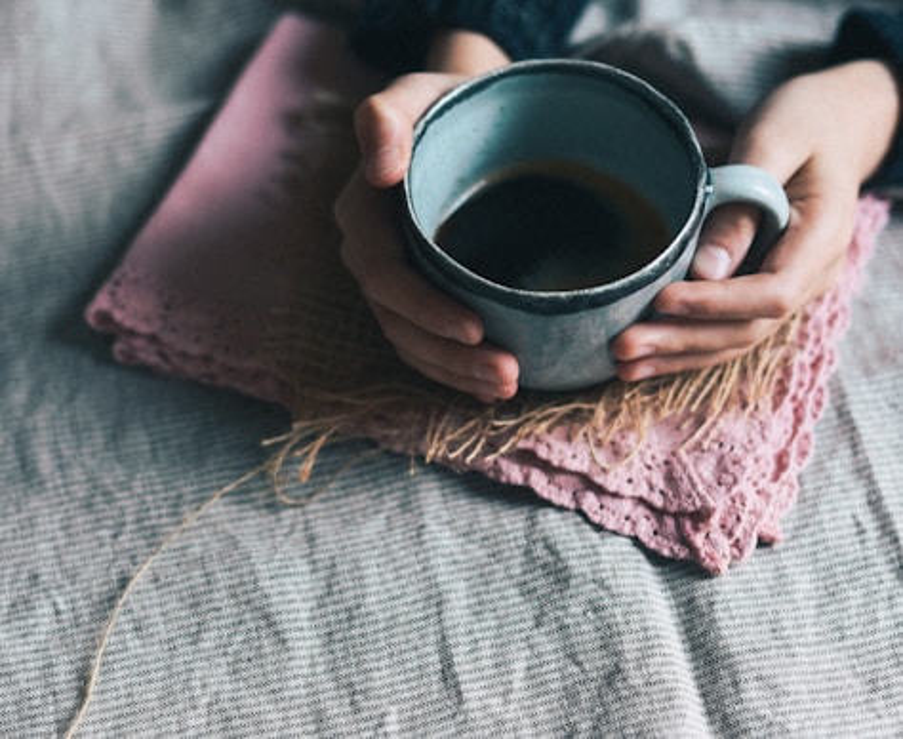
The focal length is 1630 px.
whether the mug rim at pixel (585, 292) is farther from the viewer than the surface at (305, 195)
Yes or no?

No.

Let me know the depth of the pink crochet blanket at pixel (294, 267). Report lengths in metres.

Approx. 0.559m.

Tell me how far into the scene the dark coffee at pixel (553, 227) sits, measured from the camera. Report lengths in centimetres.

Approx. 51.4cm.

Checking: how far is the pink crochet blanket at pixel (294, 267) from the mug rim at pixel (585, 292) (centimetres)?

Approx. 13.9cm.

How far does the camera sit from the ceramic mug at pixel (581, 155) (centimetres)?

Approx. 52.3cm.

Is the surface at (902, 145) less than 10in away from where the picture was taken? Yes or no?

No.

